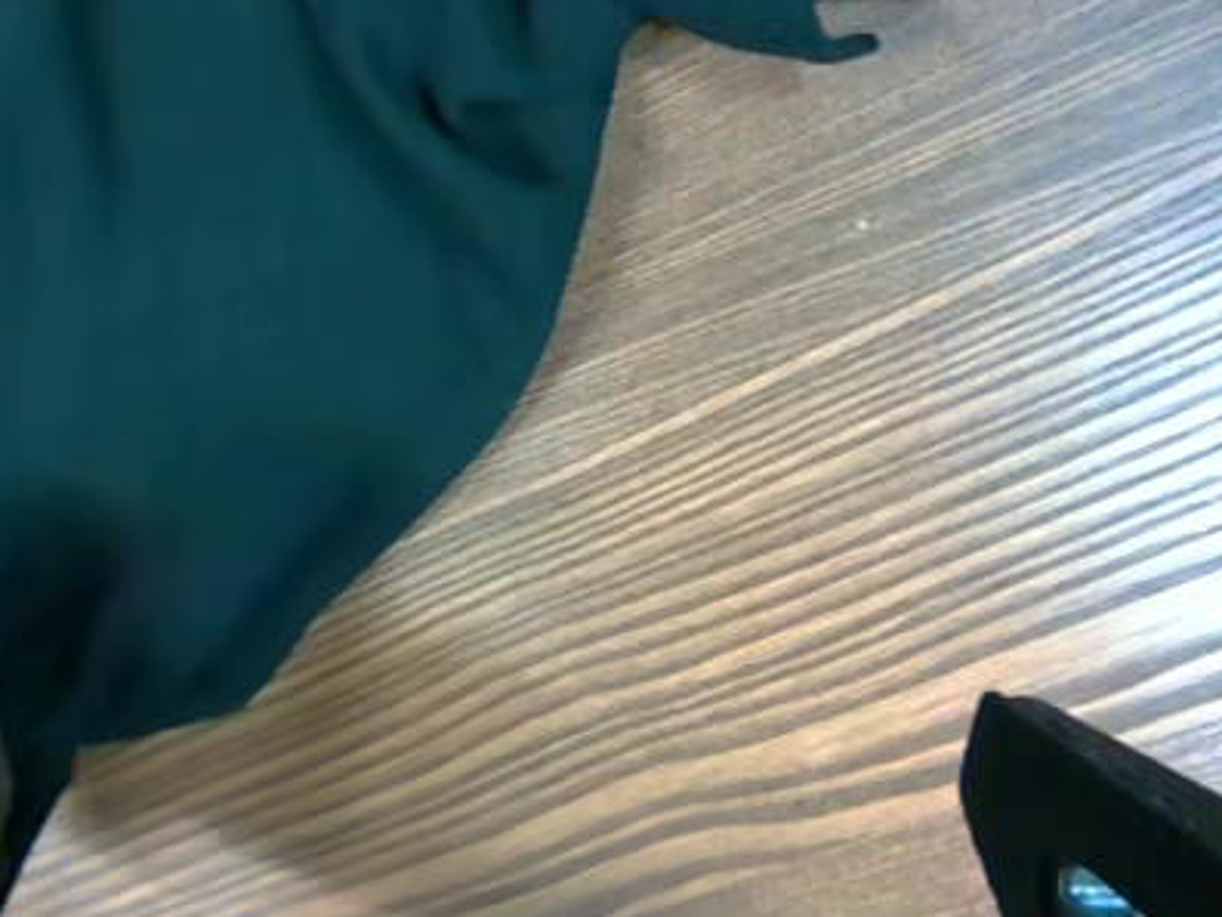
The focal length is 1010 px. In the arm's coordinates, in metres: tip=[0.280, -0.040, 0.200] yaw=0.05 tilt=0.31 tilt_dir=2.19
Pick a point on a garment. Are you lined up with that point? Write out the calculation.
Garment: at (66, 121)
Where the gripper would land: (629, 369)
Gap right in the picture ≈ -0.184 m
Gap up in the picture ≈ 0.074 m
Picture right, in the arm's axes = (cos(yaw), sin(yaw)) = (cos(0.05), sin(0.05)) = (0.999, 0.050)
Picture up, in the arm's axes = (-sin(yaw), cos(yaw)) = (-0.050, 0.999)
Move = gap right * picture right + gap up * picture up = -0.184 * (0.999, 0.050) + 0.074 * (-0.050, 0.999) = (-0.188, 0.065) m
Goal = tip + move = (0.280, -0.040) + (-0.188, 0.065) = (0.092, 0.025) m
Length of the move = sqrt((-0.188)^2 + 0.065^2) = 0.199 m
Lined up (within 0.02 m)? 0.199 >= 0.02, so no
